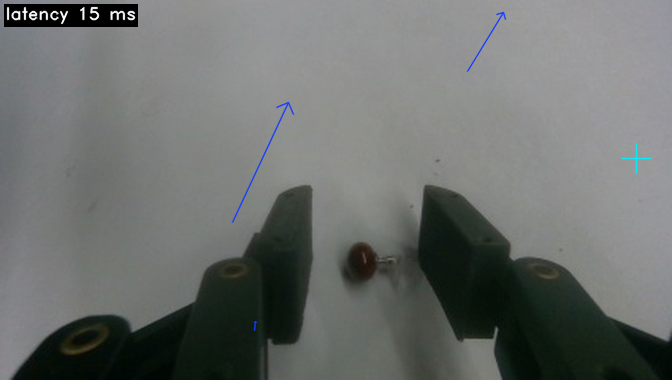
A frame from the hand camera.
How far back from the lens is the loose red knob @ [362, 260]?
Somewhere near 10.2cm.
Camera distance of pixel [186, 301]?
The depth is 10.4cm.
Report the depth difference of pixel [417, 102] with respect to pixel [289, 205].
Pixel [417, 102] is farther by 5.7cm.
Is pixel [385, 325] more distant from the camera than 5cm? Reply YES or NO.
YES
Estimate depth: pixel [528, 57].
Looks like 15.3cm.
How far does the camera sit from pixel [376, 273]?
Pixel [376, 273] sits about 10.8cm away.
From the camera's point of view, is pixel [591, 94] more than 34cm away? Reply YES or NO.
NO
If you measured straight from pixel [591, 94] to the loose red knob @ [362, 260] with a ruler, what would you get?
Roughly 12.3cm in a straight line.
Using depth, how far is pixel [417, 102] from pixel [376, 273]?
The distance is about 7.4cm.
